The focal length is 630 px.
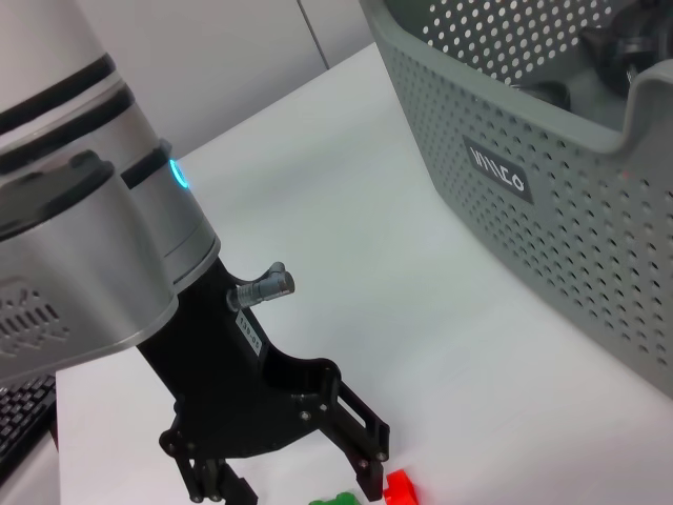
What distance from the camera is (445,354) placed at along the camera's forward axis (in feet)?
1.221

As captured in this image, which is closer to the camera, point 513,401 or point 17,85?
point 17,85

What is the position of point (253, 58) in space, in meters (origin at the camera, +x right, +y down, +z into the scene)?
(-0.099, -0.220, 0.715)

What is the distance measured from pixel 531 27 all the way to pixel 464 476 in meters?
0.332

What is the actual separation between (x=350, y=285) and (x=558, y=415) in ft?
0.569

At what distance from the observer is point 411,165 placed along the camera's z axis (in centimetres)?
52.0

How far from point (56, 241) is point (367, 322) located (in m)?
0.260

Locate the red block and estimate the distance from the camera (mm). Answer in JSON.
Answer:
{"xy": [400, 487], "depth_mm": 311}

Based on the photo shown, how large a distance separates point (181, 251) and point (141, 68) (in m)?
0.522

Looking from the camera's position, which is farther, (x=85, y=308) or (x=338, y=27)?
(x=338, y=27)

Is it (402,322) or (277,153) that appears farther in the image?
(277,153)

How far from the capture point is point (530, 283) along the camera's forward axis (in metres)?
0.364

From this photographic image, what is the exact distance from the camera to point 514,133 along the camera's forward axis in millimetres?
274

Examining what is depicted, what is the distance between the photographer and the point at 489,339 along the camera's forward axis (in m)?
0.367

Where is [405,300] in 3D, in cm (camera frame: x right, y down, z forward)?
(4.1, 2.9, 41.6)

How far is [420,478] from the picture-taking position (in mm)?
324

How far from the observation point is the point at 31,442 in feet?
2.509

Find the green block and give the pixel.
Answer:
[337,499]

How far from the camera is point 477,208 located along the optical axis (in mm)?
376
